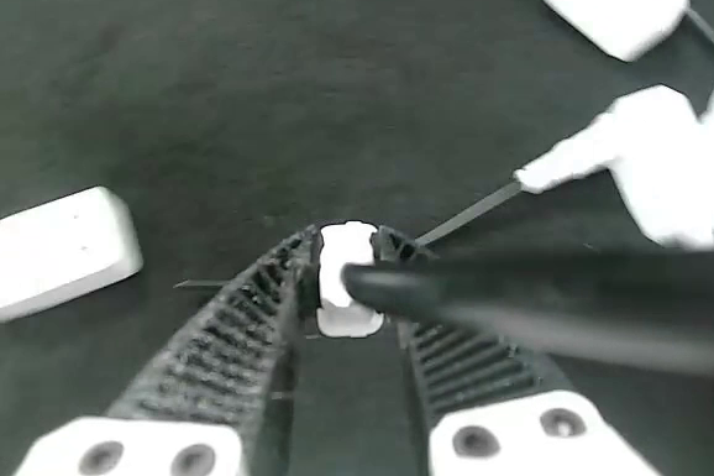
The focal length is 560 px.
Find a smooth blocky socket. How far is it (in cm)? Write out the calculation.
Location: (63, 252)
Endpoints: (43, 204), (75, 297)
Apparent size = sqrt((75 - 43)^2 + (297 - 204)^2) = 98 px
Actual size ≈ 3.3 cm
Depth = focal length * actual size / apparent size = 560 * 3.3 / 98 = 18.9 cm
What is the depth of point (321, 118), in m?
0.22
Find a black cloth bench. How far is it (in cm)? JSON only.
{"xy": [184, 68], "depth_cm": 23.0}
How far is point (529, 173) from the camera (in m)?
0.20
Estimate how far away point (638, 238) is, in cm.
20.4
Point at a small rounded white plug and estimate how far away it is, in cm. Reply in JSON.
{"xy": [334, 261], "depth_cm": 12.1}
